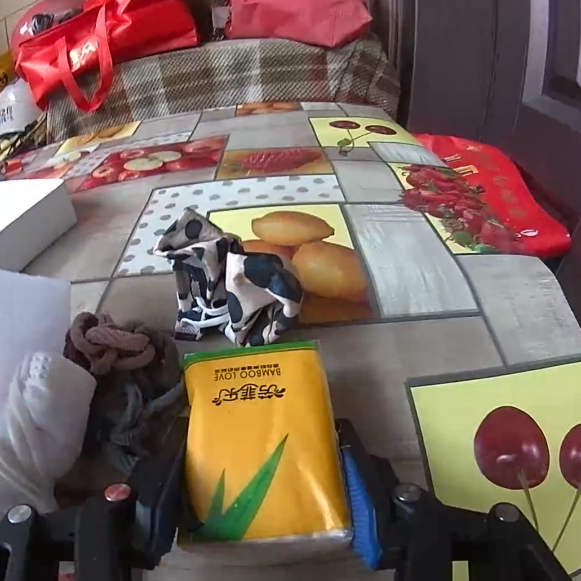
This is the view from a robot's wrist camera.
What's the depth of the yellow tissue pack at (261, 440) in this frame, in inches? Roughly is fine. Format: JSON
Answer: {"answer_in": 4}
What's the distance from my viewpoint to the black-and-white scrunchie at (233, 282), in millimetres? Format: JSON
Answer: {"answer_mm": 125}
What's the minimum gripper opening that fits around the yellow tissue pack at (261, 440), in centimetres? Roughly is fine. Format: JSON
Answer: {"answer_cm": 4}
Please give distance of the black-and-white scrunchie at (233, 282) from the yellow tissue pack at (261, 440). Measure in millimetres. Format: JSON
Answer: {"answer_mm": 58}
